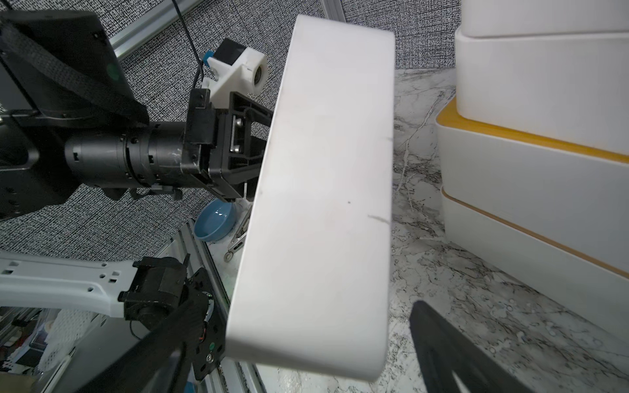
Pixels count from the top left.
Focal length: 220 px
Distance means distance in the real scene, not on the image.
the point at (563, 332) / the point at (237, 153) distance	35.0 cm
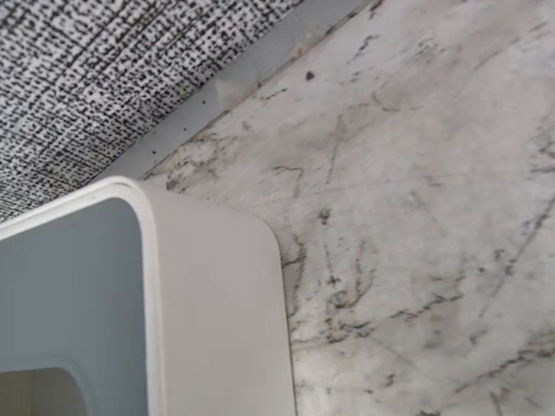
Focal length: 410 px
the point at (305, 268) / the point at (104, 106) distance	12.9 cm
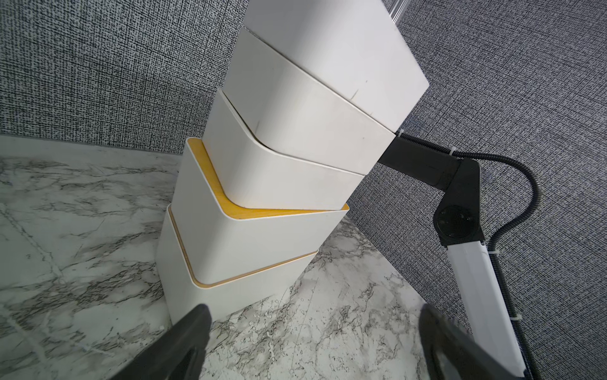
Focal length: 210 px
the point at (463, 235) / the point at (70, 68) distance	69.1 cm
